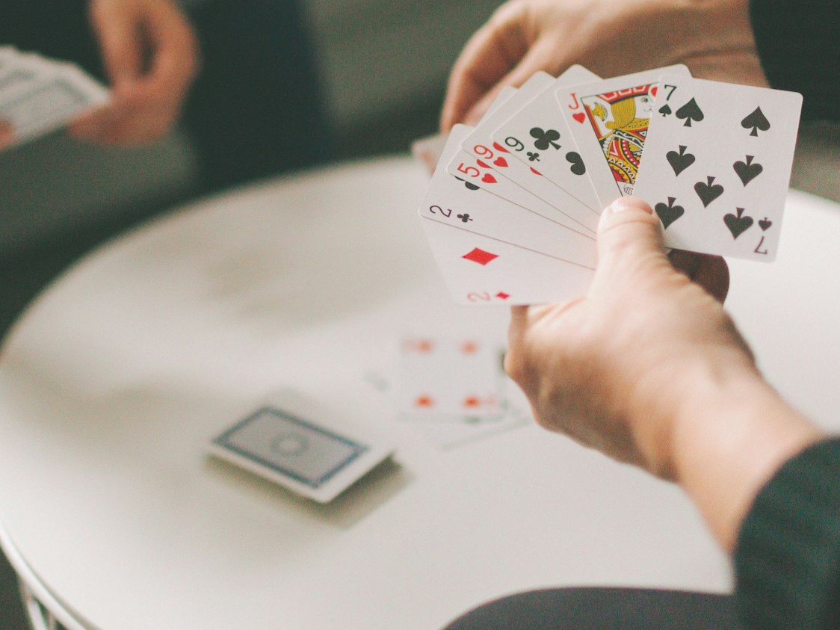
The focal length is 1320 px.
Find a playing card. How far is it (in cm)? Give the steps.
Position in the image: (721, 167)
Endpoints: (703, 252), (739, 85)
Size in the image = √((739 − 703)² + (252 − 85)²) = 171 px
Physical size ≈ 8.8 cm
Depth = focal length × physical size / size in the image = 1320 × 8.8 / 171 = 67.9 cm
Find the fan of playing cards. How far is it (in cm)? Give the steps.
Position in the image: (597, 160)
Endpoints: (424, 217), (794, 133)
Size in the image = √((794 − 424)² + (217 − 133)²) = 379 px
Physical size ≈ 20.3 cm
Depth = focal length × physical size / size in the image = 1320 × 20.3 / 379 = 70.7 cm
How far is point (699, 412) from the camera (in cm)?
54.8
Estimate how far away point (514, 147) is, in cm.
70.9
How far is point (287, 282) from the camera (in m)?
0.961
